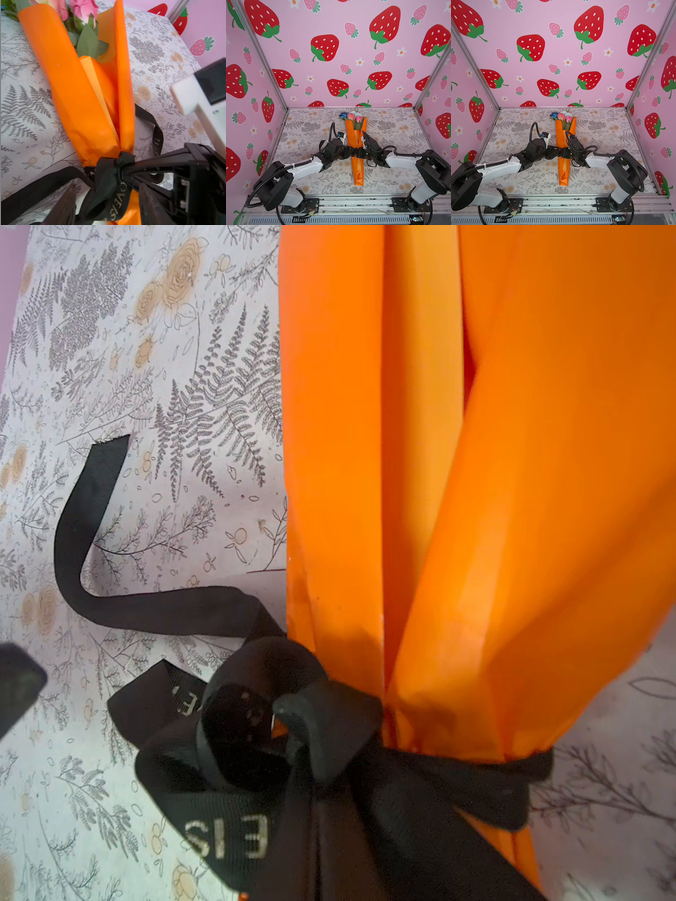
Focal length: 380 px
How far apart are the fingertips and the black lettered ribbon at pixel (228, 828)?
Approximately 1.2 inches

